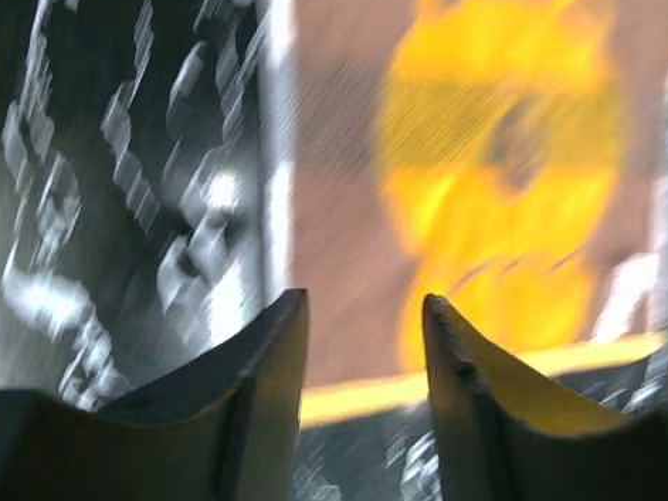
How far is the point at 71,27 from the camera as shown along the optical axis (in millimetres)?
206

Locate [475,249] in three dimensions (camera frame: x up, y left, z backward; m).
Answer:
(0.001, -0.076, -0.291)

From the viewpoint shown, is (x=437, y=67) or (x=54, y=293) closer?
(x=54, y=293)

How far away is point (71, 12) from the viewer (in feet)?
0.675

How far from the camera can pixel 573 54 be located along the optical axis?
0.298m

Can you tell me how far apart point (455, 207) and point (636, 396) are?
0.665 feet

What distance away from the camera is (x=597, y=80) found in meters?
0.308

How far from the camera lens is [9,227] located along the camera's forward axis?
0.209 meters

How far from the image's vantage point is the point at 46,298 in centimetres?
21.7

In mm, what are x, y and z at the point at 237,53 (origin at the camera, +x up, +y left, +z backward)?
(82, 40, -230)

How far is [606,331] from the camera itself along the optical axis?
34.0cm

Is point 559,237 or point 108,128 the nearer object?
point 108,128

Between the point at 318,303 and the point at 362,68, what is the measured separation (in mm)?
110

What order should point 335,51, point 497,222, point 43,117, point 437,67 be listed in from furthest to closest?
point 497,222 → point 437,67 → point 335,51 → point 43,117

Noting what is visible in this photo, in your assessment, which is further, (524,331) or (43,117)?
(524,331)

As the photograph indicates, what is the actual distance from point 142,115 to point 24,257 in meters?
0.069

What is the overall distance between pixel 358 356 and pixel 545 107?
0.556ft

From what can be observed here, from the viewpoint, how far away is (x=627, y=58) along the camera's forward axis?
315mm

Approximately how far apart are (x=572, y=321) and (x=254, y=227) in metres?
0.204

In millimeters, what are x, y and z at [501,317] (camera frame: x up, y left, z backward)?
(-37, -94, -304)

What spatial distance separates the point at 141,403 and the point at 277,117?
0.184 m

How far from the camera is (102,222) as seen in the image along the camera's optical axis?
221 mm

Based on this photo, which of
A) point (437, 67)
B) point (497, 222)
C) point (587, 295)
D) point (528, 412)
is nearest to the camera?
point (528, 412)
